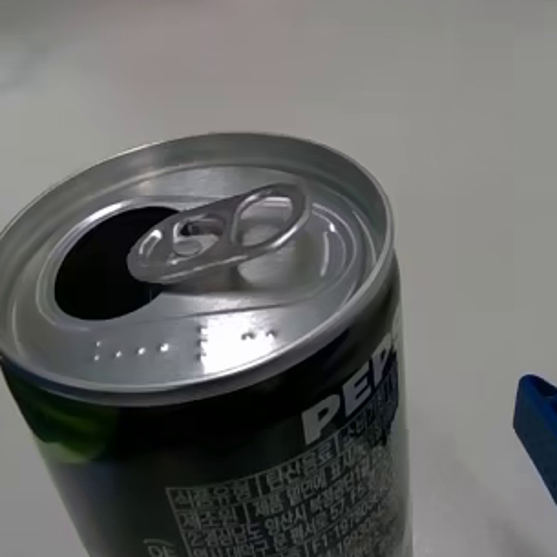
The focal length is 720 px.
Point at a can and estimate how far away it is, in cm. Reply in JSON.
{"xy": [216, 380], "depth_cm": 7.1}
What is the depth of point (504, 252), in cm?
23.6
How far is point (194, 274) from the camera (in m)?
0.085
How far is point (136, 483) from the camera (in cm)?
7.6
